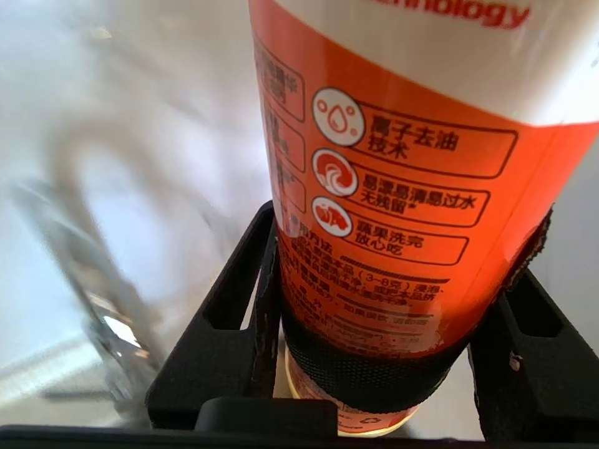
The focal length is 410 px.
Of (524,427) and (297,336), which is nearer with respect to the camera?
(524,427)

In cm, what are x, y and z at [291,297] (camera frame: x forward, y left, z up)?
(7.9, 0.1, -1.4)

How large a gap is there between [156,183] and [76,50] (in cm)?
14.1

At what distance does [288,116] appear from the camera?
53mm

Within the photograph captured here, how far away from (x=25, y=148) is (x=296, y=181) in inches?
14.75

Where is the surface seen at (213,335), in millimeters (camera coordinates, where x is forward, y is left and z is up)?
(72, 15, -19)

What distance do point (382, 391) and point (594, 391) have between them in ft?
0.122

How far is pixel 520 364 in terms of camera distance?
0.065m

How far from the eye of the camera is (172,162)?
0.431 m

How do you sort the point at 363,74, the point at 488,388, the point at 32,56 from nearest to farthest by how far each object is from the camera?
1. the point at 363,74
2. the point at 488,388
3. the point at 32,56

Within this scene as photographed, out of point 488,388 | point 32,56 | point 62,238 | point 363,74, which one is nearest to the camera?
point 363,74

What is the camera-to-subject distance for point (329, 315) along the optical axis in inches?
2.79

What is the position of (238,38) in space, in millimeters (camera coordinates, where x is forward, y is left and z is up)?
(396, 58, 178)

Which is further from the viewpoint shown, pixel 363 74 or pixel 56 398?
pixel 56 398

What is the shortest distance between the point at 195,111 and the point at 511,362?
0.397 metres

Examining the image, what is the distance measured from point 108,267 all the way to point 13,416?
23.0 cm

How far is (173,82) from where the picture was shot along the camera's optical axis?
0.385 m

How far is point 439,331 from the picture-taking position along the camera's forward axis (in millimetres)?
68

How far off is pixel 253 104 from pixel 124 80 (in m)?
0.130

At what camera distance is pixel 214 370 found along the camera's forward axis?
0.066 meters

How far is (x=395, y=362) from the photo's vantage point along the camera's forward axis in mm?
74

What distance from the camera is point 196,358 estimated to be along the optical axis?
6.8 cm

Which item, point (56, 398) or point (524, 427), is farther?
point (56, 398)
